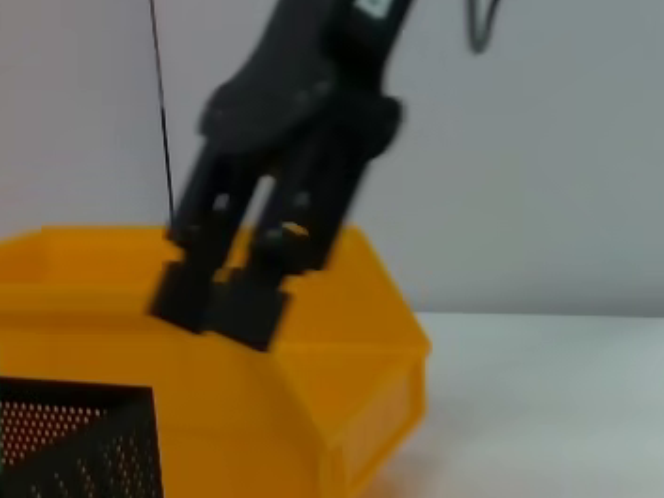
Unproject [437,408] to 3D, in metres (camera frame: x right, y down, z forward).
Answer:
(0.061, 0.093, 0.661)

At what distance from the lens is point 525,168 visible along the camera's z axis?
0.864m

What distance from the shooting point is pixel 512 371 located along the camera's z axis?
719mm

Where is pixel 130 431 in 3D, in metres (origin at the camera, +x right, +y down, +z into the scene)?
(-0.060, 0.055, 0.348)

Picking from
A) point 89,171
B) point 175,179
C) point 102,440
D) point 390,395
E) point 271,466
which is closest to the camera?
point 102,440

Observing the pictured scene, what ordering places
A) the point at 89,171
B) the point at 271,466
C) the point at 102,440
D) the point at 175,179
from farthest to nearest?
1. the point at 175,179
2. the point at 89,171
3. the point at 271,466
4. the point at 102,440

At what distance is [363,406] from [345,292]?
0.309 ft

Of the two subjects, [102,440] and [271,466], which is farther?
[271,466]

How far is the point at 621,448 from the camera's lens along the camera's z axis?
58.0cm

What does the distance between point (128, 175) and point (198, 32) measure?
0.416 feet

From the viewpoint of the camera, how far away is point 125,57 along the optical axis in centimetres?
87.0

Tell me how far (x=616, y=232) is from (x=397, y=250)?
0.169 meters

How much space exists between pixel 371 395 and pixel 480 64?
42.3 cm

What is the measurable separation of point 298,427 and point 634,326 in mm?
422

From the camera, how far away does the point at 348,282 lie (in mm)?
564

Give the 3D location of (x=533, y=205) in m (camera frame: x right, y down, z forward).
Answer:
(0.154, -0.033, 0.869)

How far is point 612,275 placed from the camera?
86.7 cm

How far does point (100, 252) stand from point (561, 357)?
309 millimetres

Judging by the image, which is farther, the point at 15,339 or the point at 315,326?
the point at 315,326

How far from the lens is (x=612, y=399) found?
656 mm

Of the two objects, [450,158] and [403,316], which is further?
[450,158]

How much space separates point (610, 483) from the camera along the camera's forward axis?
538 mm

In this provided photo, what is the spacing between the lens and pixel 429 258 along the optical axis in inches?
35.35
